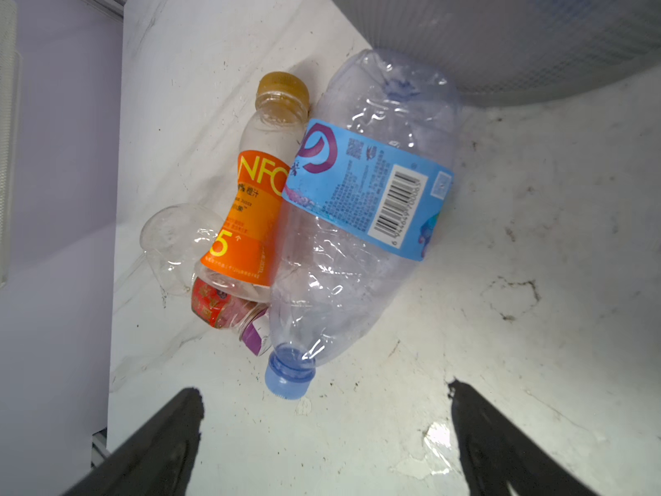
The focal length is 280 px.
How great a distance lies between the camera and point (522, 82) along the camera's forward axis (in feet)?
0.431

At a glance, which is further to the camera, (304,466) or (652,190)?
(304,466)

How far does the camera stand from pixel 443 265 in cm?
16.7

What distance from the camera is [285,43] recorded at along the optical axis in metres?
0.246

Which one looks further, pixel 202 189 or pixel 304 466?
pixel 202 189

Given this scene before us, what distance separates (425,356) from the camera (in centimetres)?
17.1

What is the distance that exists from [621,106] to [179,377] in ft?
1.379

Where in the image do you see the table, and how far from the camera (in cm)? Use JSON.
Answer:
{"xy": [575, 258], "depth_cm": 13.4}

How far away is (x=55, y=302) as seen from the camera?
433mm

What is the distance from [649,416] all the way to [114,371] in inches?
22.91

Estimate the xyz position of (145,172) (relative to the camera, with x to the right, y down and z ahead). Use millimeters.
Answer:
(-274, -105, 400)

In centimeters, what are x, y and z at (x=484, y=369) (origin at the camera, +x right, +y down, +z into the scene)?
(8.3, 6.1, 15.4)

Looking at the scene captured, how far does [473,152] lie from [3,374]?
63.2cm

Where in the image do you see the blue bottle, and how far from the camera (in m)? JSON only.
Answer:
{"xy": [359, 206], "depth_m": 0.154}

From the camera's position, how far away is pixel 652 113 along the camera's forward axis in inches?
4.78

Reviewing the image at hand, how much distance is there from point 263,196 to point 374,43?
0.332 feet

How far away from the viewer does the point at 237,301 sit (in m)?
0.215

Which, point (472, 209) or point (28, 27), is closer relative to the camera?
point (472, 209)

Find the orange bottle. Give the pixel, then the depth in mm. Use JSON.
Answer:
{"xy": [257, 206], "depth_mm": 172}

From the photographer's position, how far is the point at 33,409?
41.5cm
